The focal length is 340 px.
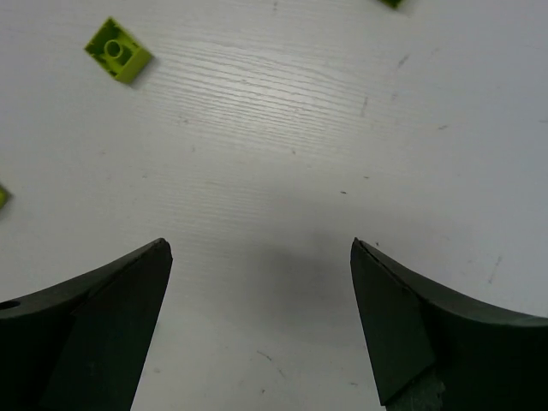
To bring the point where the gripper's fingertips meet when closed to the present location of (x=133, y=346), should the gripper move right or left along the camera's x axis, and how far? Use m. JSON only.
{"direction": "left", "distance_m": 0.041}

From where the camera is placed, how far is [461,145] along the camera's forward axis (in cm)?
26.1

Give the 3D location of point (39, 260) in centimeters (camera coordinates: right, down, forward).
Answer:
(-21.2, 4.5, 29.9)

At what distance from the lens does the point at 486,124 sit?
257mm

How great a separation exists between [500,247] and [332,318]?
0.150 meters

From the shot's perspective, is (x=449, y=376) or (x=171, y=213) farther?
(x=171, y=213)

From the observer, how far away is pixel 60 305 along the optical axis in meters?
0.076

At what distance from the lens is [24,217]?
293mm

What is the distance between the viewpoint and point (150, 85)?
0.876 ft

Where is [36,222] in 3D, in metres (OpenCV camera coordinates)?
(-0.210, 0.010, 0.293)

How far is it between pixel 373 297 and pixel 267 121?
184mm

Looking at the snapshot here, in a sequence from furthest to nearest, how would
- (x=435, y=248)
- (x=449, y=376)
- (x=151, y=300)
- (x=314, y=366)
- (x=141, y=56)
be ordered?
1. (x=314, y=366)
2. (x=435, y=248)
3. (x=141, y=56)
4. (x=151, y=300)
5. (x=449, y=376)

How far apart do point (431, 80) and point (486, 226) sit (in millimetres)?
125

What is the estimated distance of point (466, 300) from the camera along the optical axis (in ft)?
0.277

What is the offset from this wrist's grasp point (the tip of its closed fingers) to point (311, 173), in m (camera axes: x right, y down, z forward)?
(0.036, -0.047, 0.122)

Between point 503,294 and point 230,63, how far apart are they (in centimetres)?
29.3

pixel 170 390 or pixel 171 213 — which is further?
pixel 170 390

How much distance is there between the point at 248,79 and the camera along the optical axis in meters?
0.262

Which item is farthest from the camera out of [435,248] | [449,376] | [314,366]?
[314,366]

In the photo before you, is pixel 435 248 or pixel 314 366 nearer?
pixel 435 248

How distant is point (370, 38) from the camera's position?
252mm

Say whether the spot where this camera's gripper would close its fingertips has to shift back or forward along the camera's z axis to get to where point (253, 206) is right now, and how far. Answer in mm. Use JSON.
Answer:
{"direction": "forward", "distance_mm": 129}

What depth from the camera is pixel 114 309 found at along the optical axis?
0.098 meters

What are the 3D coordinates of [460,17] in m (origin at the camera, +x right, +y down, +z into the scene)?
(0.138, -0.143, 0.246)

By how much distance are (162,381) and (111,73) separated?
0.272 metres

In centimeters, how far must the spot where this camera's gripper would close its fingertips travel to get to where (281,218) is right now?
13.0

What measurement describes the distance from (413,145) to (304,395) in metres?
0.239
